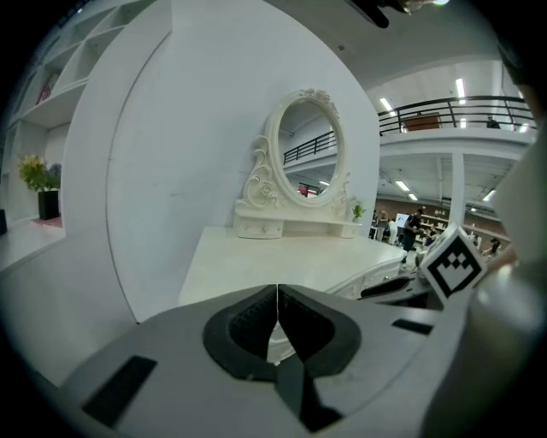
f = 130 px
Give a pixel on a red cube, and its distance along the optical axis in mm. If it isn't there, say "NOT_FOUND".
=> NOT_FOUND
Which one is closer to the lens, the tabletop at (282, 261) or pixel (320, 312), in this image? If it isn't there, say "NOT_FOUND".
=> Pixel (320, 312)
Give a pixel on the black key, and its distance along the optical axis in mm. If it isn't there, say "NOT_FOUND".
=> NOT_FOUND
Quick one: depth of the curved white wall at (171, 154) in mm? No need to be exact. If it isn't there, say "NOT_FOUND".
=> ~420 mm
Checking: how far is pixel (279, 189) from my camera right now in mm? No need to be exact.
=> ~597 mm
